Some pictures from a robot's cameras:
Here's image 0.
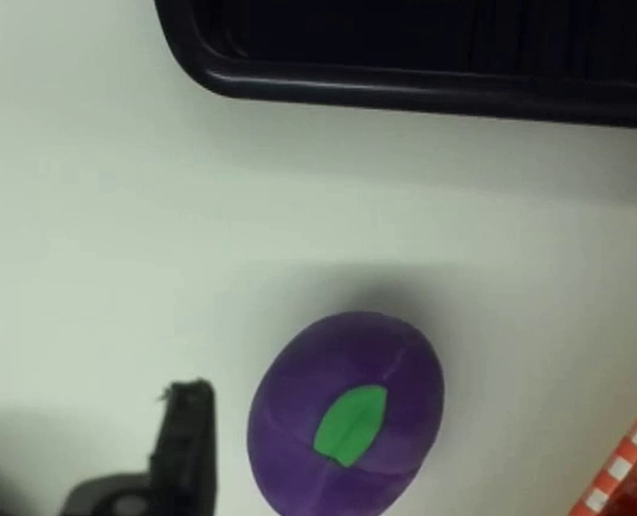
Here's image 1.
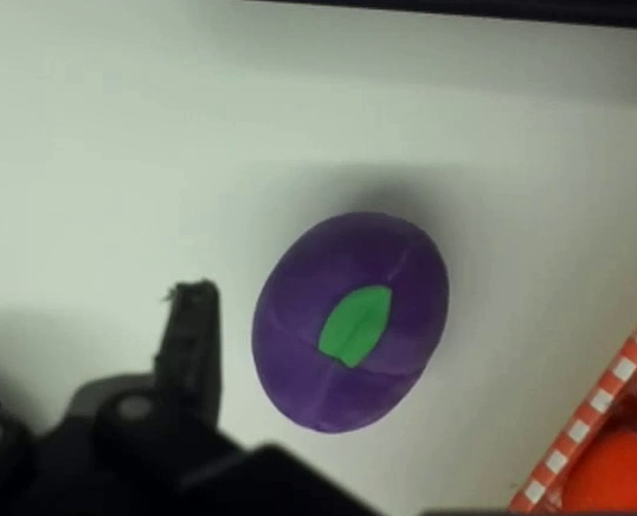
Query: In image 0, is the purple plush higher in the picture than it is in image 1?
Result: no
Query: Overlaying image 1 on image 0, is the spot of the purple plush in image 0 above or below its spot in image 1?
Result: below
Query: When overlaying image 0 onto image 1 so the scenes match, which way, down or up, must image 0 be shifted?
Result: up
